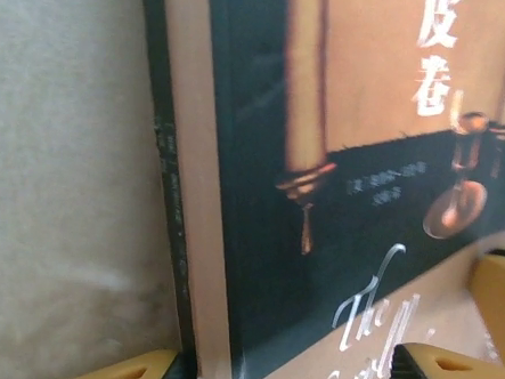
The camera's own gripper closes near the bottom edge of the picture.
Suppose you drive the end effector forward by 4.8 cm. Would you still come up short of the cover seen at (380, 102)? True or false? false
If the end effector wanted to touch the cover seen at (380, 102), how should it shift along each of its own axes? right by 1.8 cm, up by 5.0 cm and forward by 2.6 cm
